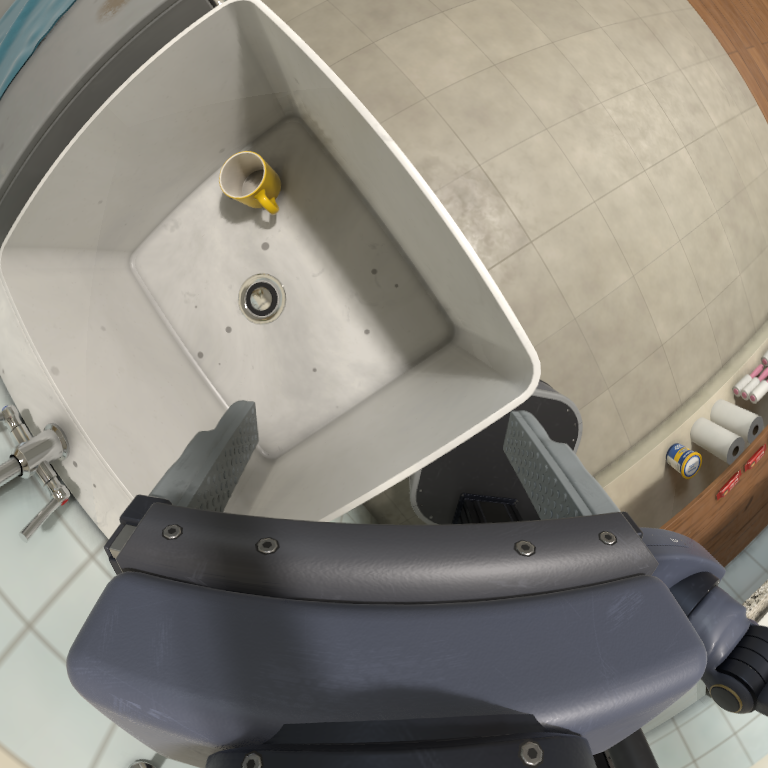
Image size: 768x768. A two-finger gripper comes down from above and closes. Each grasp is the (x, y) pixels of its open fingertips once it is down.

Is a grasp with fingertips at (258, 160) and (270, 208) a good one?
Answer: No

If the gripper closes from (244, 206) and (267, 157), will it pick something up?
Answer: Yes

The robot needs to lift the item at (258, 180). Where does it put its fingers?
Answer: [[244, 207], [268, 157]]

